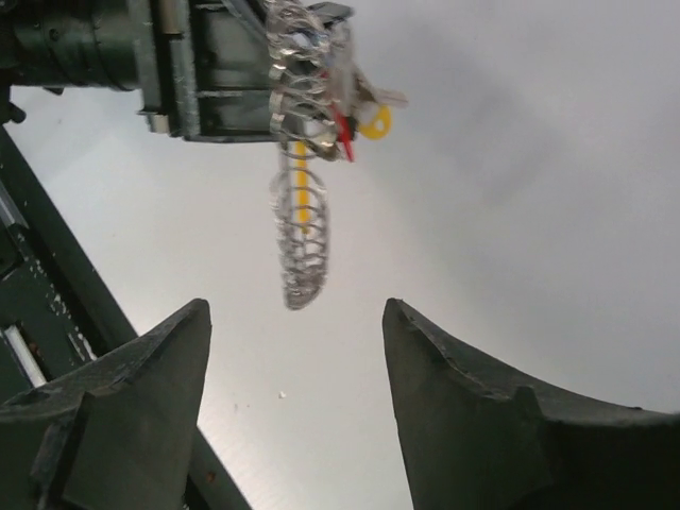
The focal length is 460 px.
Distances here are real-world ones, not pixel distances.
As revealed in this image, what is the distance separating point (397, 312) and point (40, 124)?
47.4 cm

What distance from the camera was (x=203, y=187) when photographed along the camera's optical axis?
0.414 m

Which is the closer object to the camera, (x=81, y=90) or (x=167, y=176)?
(x=167, y=176)

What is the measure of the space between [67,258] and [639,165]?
51.1cm

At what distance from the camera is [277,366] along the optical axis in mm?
370

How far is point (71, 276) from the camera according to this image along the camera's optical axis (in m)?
0.407

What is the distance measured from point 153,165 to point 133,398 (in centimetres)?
39.1

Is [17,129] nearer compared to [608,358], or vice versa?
[608,358]

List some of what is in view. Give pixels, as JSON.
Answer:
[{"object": "keyring", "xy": [309, 96]}]

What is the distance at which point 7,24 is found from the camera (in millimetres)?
211

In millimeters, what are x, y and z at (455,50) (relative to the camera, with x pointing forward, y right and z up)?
(434, 106, 190)

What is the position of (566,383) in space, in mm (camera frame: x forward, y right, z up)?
(356, 169, -96)

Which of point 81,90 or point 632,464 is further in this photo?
point 81,90

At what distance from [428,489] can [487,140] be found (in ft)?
1.182

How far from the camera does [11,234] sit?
0.409 meters

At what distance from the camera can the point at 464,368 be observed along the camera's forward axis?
0.091 metres

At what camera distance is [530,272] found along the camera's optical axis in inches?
14.90

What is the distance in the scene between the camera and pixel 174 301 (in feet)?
1.275
